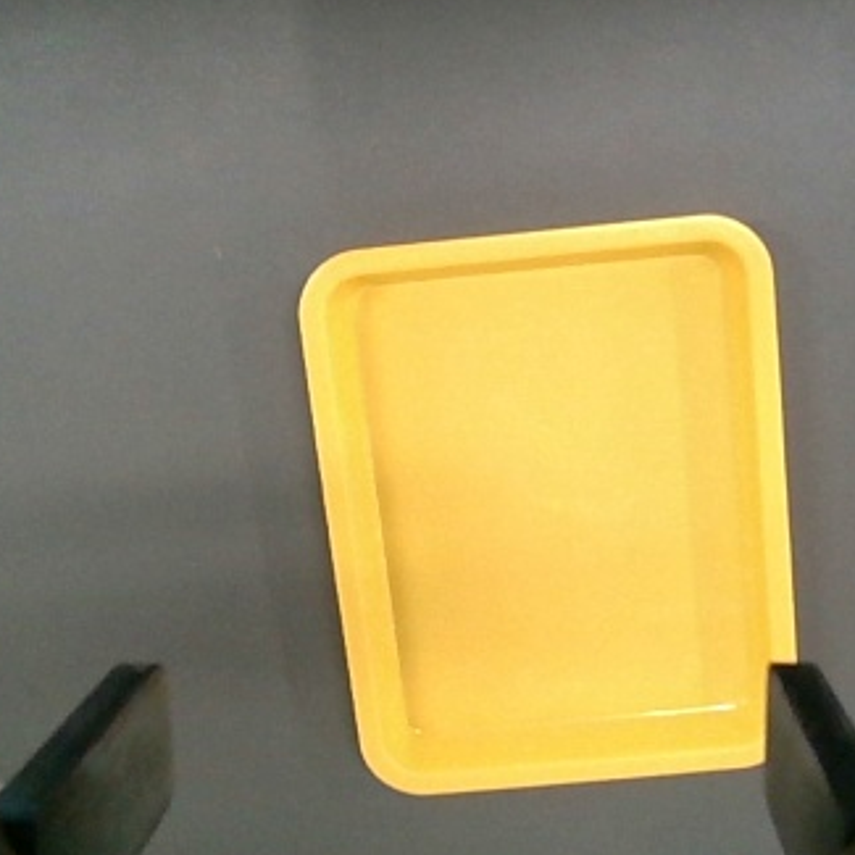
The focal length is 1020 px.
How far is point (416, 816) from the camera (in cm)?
65.2
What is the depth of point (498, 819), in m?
0.65
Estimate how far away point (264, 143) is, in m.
0.59
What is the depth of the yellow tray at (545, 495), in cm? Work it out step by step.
Physical size ~ 33.8 cm
Edges: (530, 232), (584, 782)
Size in the image = sqrt((584 - 530)**2 + (782 - 232)**2) = 553 px
Depth = focal length * physical size / size in the image = 1020 * 33.8 / 553 = 62.3 cm
